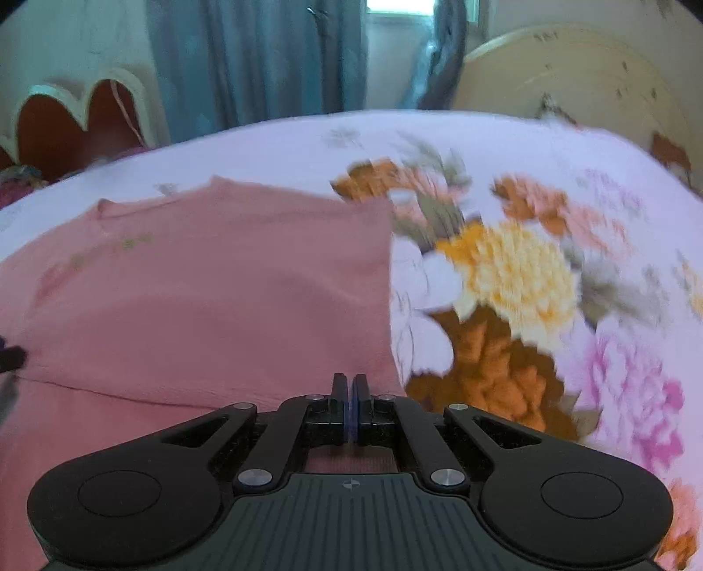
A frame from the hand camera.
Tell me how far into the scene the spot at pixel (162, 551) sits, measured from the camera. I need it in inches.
Around 1.3 in.
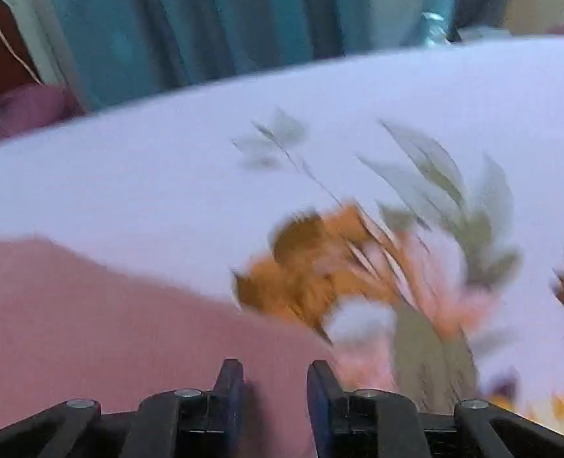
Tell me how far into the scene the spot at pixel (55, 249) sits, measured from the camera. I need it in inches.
Around 10.0 in.
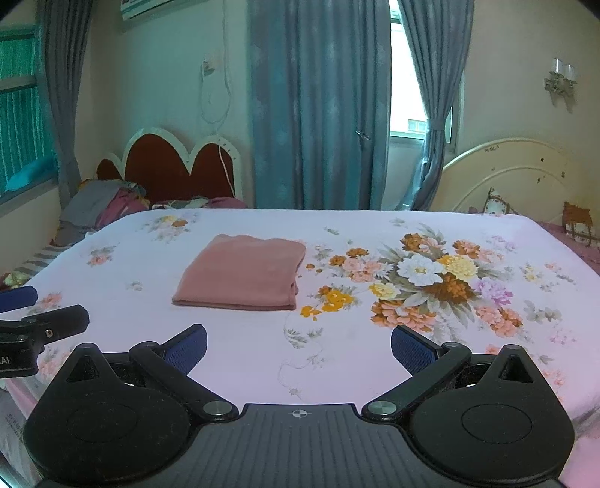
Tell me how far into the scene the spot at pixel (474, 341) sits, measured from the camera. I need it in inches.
Around 16.2 in.
